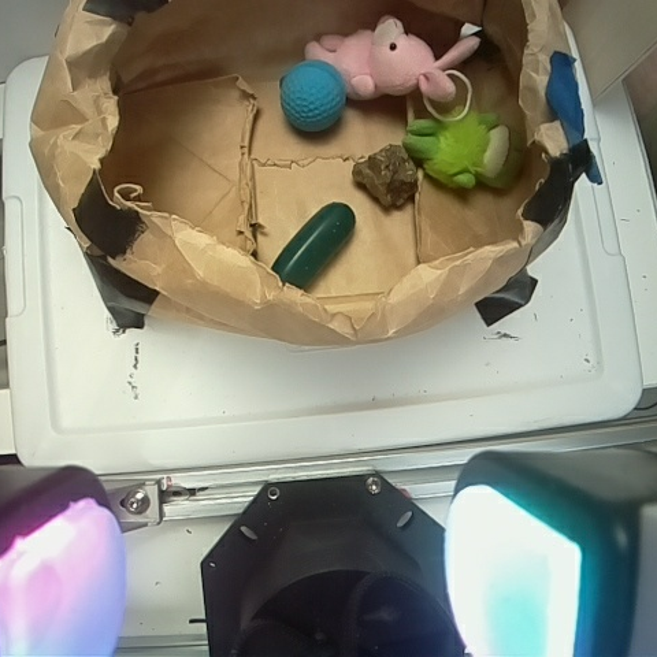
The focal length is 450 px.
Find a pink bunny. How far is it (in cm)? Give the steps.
Pixel: (386, 60)
Edge pixels: (305, 57), (464, 59)
Size in the image = √((464 - 305)² + (59 - 57)²) = 159 px
Real size ≈ 9.7 cm
Distance = focal length × real size / size in the image = 450 × 9.7 / 159 = 27.5 cm
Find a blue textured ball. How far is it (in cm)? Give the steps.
Pixel: (312, 88)
Edge pixels: (313, 60), (313, 132)
Size in the image = 132 - 60 = 72 px
Real size ≈ 4.0 cm
Distance = focal length × real size / size in the image = 450 × 4.0 / 72 = 25.0 cm
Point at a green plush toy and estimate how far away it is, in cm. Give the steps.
Pixel: (464, 151)
Edge pixels: (463, 117), (463, 186)
Size in the image = 186 - 117 = 69 px
Real size ≈ 4.1 cm
Distance = focal length × real size / size in the image = 450 × 4.1 / 69 = 26.7 cm
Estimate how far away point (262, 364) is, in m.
0.285
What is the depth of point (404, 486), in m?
0.273
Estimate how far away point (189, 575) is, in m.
0.277
